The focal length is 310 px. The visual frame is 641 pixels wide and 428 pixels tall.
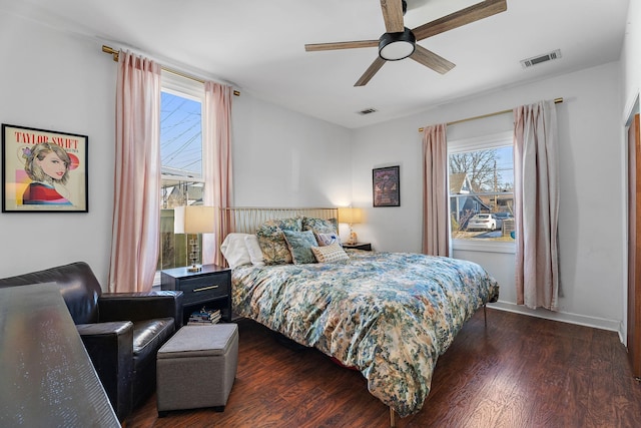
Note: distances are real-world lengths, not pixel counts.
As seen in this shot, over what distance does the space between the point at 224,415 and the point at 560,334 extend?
3087 millimetres

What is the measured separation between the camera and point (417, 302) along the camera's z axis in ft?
6.21

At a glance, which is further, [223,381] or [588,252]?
[588,252]

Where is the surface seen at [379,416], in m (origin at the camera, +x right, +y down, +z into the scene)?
(0.34, 1.18, 1.79)

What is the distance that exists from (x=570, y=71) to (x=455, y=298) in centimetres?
283

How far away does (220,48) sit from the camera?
108 inches

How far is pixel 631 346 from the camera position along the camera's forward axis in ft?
7.74

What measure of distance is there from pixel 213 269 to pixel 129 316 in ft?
2.76

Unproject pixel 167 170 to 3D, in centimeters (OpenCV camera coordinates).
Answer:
(-154, -44, 309)

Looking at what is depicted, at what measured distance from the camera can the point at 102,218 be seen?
2602mm

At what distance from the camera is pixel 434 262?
2877mm

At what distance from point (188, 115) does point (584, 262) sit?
14.6ft

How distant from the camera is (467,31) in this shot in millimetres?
2516

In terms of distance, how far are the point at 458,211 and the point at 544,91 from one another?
1.64 m

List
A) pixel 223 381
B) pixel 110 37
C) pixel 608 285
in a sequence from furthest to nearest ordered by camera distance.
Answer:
pixel 608 285 → pixel 110 37 → pixel 223 381

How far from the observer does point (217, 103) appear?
3344 mm

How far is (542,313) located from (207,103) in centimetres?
436

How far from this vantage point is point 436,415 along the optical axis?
5.87 feet

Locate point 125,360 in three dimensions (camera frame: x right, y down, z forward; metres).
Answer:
(-1.03, 0.78, 1.62)

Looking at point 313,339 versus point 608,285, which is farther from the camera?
point 608,285

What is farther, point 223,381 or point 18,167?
point 18,167

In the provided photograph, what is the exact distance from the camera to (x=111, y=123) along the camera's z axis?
2660 mm

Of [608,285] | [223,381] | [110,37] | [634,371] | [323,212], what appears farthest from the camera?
[323,212]
